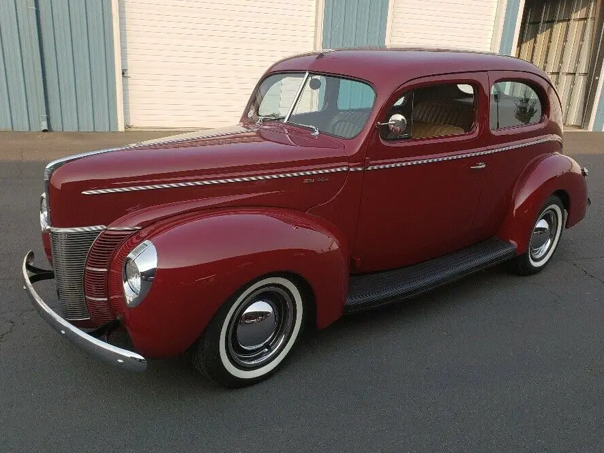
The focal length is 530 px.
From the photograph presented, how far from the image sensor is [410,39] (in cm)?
1152

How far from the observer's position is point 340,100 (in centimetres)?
366

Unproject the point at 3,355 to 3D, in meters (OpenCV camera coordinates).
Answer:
(-1.74, 0.75, 3.07)

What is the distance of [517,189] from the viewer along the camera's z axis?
424cm

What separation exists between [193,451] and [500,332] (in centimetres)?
221

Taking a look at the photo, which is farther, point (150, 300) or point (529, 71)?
point (529, 71)

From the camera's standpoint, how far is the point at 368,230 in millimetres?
3417

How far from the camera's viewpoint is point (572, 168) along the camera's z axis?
4.58m

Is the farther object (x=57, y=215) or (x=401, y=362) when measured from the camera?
(x=401, y=362)

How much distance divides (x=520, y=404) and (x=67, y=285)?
2506mm

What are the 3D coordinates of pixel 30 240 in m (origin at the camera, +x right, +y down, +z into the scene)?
(-2.45, 0.13, 4.75)

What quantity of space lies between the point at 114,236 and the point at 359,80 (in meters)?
1.85

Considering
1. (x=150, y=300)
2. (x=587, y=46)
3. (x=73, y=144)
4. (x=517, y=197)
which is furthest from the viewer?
(x=587, y=46)

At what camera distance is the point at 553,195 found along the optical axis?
14.7 ft

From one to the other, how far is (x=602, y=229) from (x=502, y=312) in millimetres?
2737

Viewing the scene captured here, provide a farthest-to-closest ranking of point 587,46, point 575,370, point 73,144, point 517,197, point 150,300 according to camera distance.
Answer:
point 587,46 → point 73,144 → point 517,197 → point 575,370 → point 150,300

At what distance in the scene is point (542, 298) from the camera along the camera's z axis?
4163 millimetres

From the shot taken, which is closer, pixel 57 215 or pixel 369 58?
pixel 57 215

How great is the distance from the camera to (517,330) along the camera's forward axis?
3.66m

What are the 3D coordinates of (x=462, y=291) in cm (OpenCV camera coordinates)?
(127, 52, 421)

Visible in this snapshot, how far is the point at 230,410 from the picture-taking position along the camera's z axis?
2.74 meters

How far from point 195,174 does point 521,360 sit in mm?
2273

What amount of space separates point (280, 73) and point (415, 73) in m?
1.10
